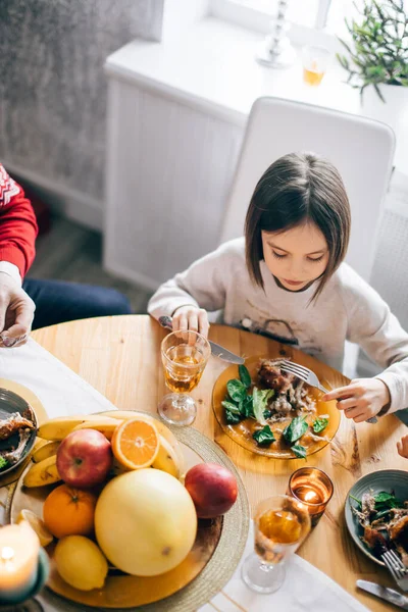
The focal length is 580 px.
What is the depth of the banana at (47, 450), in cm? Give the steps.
Edges: (31, 457), (60, 443)
True span ≈ 5.4 cm
Apparent span = √((60 − 31)² + (457 − 443)²) = 32 px
Distance = focal length × true span / apparent span = 580 × 5.4 / 32 = 97.9 cm
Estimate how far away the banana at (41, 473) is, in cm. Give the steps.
Edges: (23, 483), (58, 474)
True span ≈ 5.9 cm
Apparent span = √((58 − 23)² + (483 − 474)²) = 36 px
Distance = focal length × true span / apparent span = 580 × 5.9 / 36 = 95.1 cm
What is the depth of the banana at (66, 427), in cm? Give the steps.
Edges: (39, 426), (92, 417)
True span ≈ 8.9 cm
Apparent span = √((92 − 39)² + (426 − 417)²) = 54 px
Distance = focal length × true span / apparent span = 580 × 8.9 / 54 = 95.6 cm
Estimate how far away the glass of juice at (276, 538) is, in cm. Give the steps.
Edges: (292, 497), (252, 590)
True span ≈ 16.0 cm
Apparent span = √((292 − 252)² + (590 − 497)²) = 101 px
Distance = focal length × true span / apparent span = 580 × 16.0 / 101 = 91.9 cm
